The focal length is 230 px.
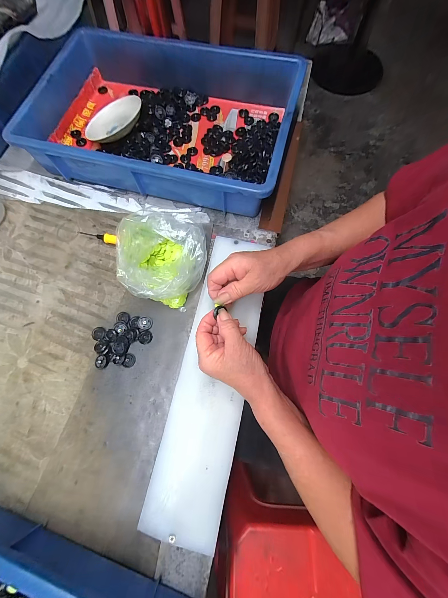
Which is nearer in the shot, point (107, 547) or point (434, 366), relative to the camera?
point (434, 366)

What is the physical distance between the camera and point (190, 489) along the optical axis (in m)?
0.26

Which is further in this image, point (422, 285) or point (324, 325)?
point (324, 325)

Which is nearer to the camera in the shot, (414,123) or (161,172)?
(161,172)

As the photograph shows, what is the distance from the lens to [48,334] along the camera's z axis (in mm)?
334

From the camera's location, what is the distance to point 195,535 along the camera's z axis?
247 millimetres

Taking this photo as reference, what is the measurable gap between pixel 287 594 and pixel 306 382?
0.41 m

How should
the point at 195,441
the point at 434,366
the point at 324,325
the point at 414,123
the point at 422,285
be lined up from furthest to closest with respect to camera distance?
the point at 414,123
the point at 195,441
the point at 324,325
the point at 422,285
the point at 434,366

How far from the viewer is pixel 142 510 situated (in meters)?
0.26

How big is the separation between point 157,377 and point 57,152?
368 mm

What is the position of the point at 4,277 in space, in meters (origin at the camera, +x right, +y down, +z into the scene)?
(-0.351, -0.032, 0.361)

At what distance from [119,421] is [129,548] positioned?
5.40 inches

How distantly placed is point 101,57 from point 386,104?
1515mm

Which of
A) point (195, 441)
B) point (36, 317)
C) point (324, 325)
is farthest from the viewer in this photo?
point (36, 317)

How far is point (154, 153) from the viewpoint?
42.9 centimetres

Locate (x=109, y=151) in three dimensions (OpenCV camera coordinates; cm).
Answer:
(-20.8, -26.3, 42.5)

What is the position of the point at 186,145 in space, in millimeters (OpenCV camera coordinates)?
(-71, -284, 445)

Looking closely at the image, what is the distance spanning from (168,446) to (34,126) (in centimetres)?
57.9

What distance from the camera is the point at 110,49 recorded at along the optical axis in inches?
17.71

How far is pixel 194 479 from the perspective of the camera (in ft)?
0.88

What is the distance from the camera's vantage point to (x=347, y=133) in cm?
127.1

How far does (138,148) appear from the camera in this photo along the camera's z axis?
16.79 inches

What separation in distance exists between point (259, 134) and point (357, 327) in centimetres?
40.6
